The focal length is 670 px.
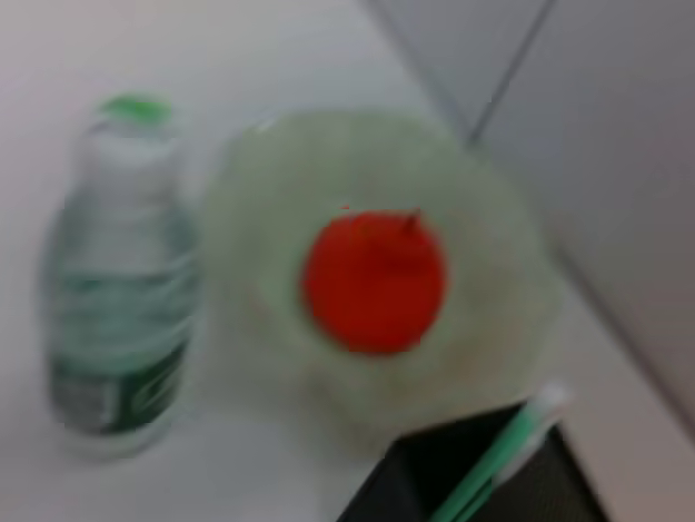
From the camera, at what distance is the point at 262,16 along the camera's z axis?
60.6 cm

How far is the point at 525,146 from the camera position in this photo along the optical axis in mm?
514

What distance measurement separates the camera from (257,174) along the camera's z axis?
1.395ft

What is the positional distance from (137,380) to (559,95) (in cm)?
35.0

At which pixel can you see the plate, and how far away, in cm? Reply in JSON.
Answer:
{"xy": [494, 218], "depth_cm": 45.2}

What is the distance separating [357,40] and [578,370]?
357 mm

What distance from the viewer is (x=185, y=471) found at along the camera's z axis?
335 mm

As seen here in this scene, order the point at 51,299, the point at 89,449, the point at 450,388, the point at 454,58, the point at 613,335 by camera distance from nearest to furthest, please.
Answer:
the point at 51,299
the point at 89,449
the point at 450,388
the point at 613,335
the point at 454,58

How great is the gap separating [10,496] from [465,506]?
8.00 inches

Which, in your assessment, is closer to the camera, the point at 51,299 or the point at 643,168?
the point at 51,299

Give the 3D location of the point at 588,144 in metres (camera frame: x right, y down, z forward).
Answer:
(0.166, -0.080, 0.465)

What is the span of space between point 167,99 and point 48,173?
110mm

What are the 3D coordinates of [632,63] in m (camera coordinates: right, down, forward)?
(0.178, -0.123, 0.424)

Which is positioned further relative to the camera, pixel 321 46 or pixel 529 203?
pixel 321 46

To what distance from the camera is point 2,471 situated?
1.027 ft

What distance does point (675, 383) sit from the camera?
447 mm

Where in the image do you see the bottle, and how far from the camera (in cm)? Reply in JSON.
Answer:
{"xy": [121, 297], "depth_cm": 25.0}

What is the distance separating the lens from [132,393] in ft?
0.932

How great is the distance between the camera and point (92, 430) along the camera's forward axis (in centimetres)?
29.7
